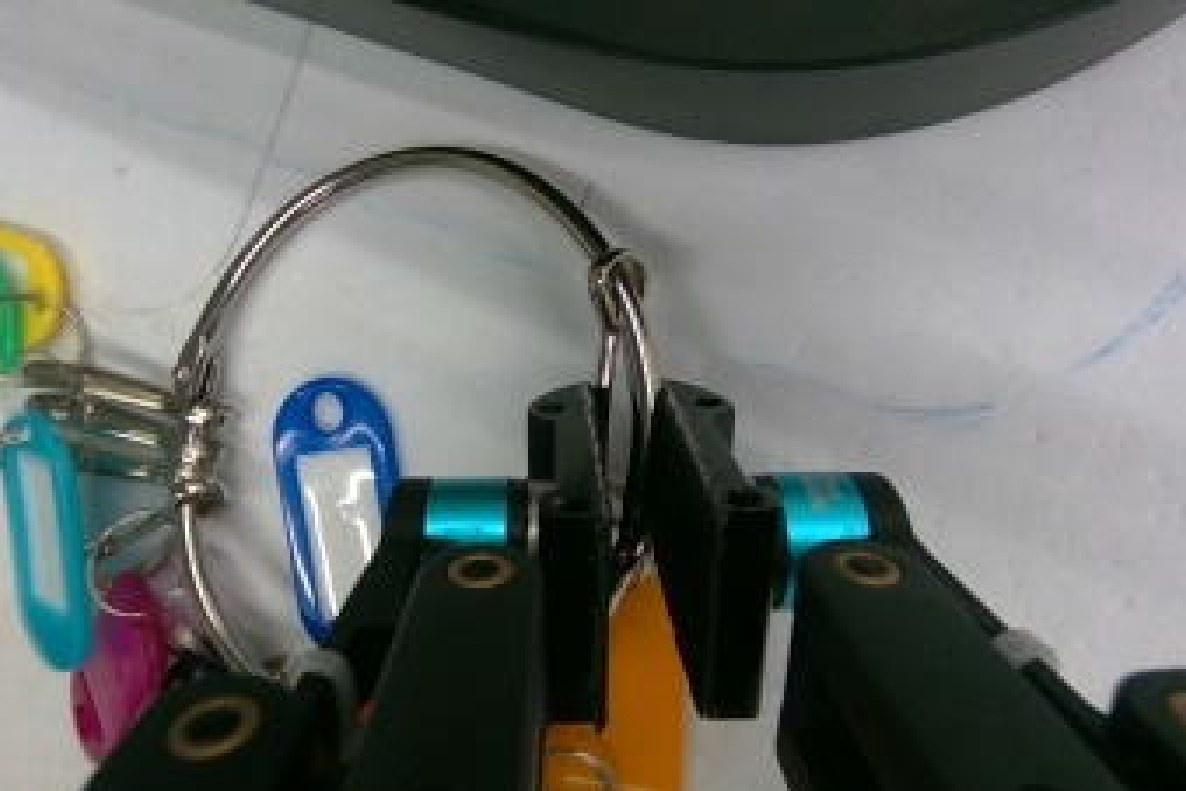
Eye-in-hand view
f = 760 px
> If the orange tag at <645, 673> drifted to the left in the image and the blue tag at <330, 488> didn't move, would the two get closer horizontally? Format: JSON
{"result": "yes"}
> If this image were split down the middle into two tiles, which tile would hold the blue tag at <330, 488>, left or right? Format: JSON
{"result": "left"}
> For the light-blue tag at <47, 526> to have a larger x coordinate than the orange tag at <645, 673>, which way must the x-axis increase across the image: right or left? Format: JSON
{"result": "left"}
